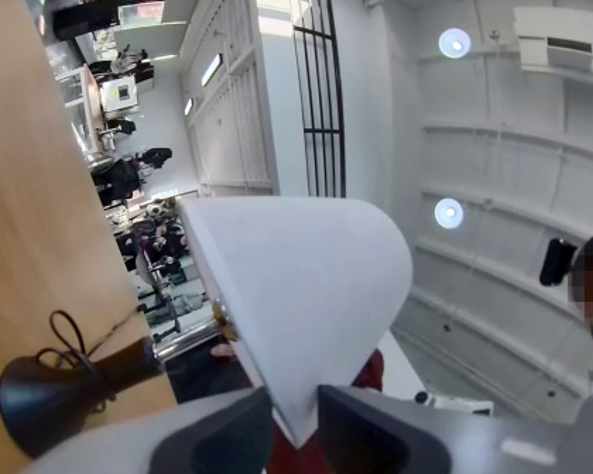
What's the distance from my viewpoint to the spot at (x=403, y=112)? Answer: Looks like 378.1 centimeters.
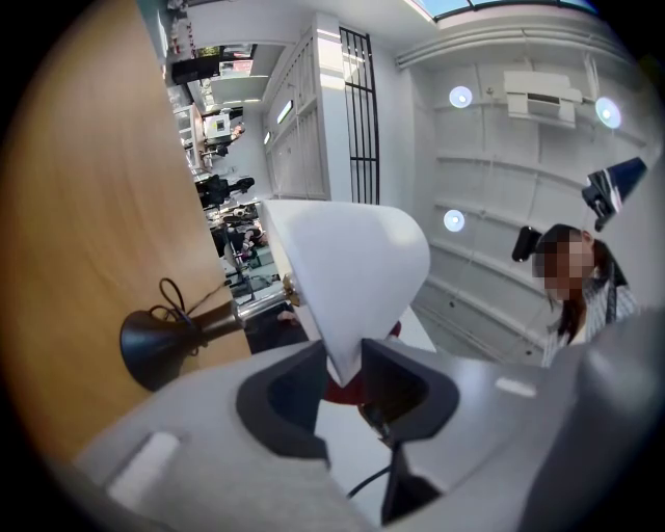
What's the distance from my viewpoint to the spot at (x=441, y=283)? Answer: Looks like 440.6 centimeters.
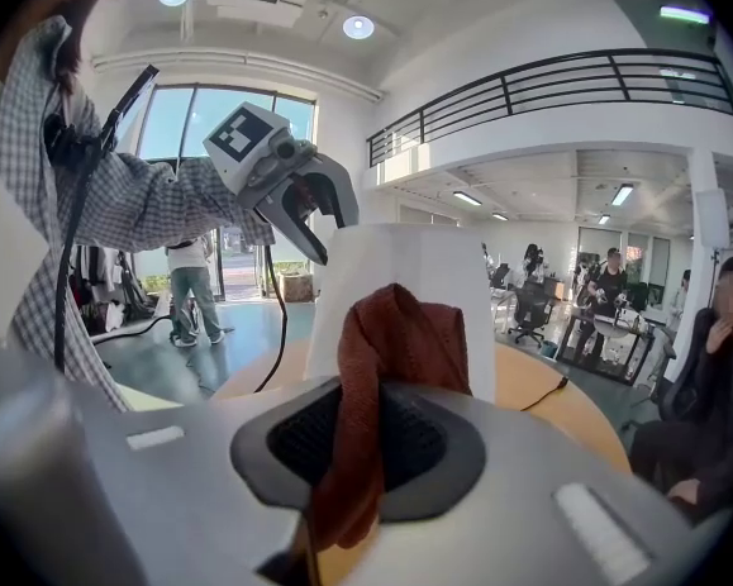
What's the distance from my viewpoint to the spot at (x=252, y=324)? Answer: Looks like 239.4 centimeters.
